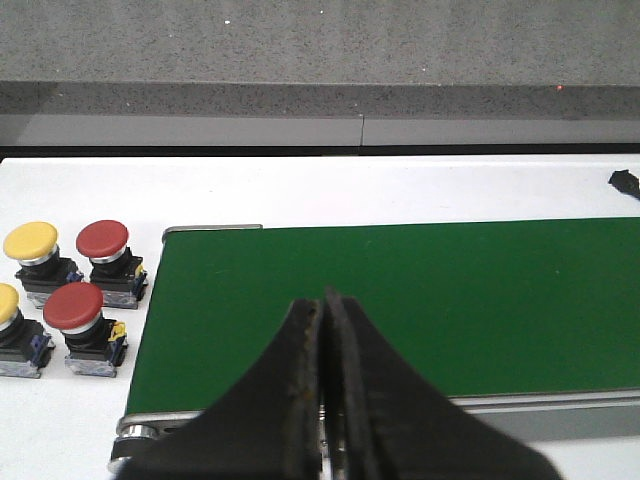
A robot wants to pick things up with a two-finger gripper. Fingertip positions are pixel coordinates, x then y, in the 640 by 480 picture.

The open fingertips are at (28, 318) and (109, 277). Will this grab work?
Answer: No

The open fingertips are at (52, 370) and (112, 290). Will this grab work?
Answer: Yes

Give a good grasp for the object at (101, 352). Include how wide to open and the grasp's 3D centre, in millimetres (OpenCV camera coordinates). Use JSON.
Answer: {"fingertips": [[42, 351], [127, 307]], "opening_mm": 60, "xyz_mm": [-167, 79, 353]}

